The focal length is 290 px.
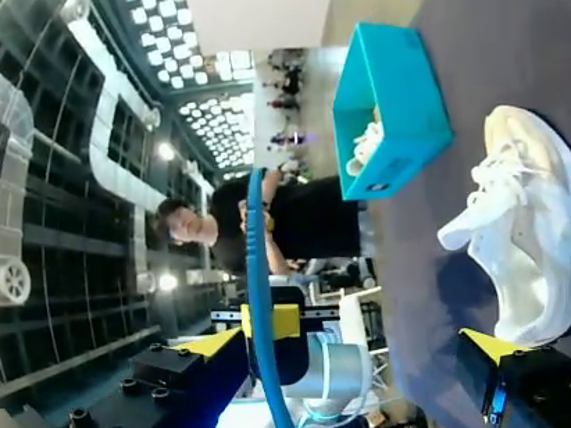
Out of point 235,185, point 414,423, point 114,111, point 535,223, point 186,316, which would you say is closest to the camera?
point 535,223

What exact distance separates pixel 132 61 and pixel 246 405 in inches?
308.19

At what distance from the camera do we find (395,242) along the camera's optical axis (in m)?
0.787

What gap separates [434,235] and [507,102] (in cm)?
33.7

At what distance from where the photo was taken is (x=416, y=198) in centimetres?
63.2

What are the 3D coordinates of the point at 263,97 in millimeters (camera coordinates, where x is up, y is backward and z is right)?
(3060, -7375, -698)

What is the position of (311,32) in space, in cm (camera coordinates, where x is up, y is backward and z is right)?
(376.6, -524.7, 34.3)

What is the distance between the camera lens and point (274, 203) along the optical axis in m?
1.274

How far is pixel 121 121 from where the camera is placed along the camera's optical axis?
235.23 inches

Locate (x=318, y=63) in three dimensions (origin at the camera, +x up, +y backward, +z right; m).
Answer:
(3.305, -5.795, 0.579)

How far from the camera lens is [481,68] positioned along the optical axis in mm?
337

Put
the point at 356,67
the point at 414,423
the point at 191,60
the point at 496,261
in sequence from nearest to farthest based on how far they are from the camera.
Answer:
the point at 496,261
the point at 356,67
the point at 414,423
the point at 191,60

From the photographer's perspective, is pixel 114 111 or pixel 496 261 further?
pixel 114 111

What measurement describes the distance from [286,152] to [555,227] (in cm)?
740.9

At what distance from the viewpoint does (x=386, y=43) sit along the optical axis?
1.638ft

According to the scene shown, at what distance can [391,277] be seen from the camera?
2.768 ft

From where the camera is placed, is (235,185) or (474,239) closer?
(474,239)

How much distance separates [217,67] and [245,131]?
6.486 ft

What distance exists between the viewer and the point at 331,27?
15.450 ft

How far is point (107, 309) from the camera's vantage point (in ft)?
16.925

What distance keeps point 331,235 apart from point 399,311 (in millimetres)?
493

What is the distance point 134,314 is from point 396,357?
22.423 ft

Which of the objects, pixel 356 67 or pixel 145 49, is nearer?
pixel 356 67
